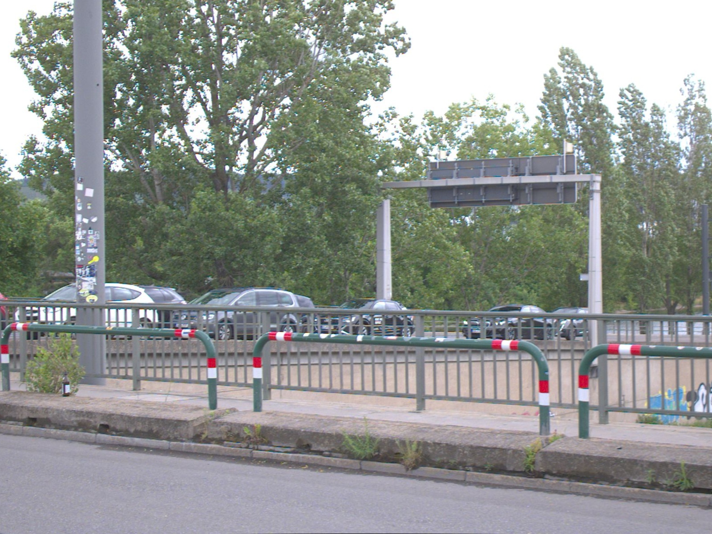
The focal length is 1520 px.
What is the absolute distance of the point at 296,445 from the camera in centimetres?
1247

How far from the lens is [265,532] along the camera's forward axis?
30.0 ft

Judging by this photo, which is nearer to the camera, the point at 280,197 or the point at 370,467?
the point at 370,467

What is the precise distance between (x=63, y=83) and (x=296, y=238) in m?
11.5

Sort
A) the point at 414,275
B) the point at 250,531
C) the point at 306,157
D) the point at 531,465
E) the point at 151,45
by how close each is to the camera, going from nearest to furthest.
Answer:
the point at 250,531 → the point at 531,465 → the point at 151,45 → the point at 306,157 → the point at 414,275

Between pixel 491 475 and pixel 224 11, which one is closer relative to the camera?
pixel 491 475

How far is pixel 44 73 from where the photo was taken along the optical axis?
206ft

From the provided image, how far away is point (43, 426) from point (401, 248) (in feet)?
175

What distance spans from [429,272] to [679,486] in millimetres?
66262

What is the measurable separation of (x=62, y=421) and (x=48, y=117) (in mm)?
51977

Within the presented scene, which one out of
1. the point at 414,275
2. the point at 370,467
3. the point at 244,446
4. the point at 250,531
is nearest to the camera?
the point at 250,531

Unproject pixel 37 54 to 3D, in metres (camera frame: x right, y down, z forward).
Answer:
(-13.13, -8.71, 62.85)

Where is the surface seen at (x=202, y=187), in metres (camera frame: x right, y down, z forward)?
(-6.69, -3.44, 66.48)

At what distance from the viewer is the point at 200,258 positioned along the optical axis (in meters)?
66.1

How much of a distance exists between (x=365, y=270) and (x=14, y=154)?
2415cm

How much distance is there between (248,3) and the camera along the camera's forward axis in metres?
64.3

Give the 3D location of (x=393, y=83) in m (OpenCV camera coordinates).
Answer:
(1.58, -7.70, 64.40)

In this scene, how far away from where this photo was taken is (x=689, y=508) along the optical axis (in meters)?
10.1

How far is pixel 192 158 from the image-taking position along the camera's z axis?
61.6 meters

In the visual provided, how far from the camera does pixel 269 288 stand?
63.8m

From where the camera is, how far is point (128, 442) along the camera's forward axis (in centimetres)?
1365

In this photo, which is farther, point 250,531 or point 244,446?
point 244,446

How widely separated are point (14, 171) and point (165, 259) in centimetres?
1213
